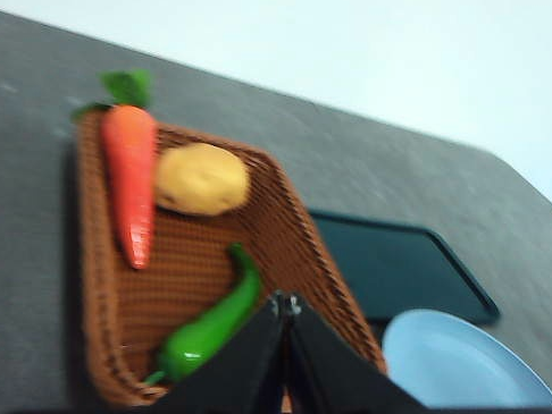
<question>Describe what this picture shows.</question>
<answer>A brown basket holding a carrot, a yellowish potato-like item and a green pepper sits on a grey table, with a dark tray and a pale blue plate to its right and a dark gripper at the bottom edge.</answer>
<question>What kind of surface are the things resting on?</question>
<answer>A dark grey tabletop.</answer>
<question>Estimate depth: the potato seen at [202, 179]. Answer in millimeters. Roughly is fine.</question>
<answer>Around 439 millimetres.</answer>
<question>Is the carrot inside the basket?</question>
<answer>Yes, the carrot is lying in the basket.</answer>
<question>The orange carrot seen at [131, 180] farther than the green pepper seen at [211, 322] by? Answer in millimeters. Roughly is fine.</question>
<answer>The orange carrot seen at [131, 180] is 62 millimetres farther back.</answer>
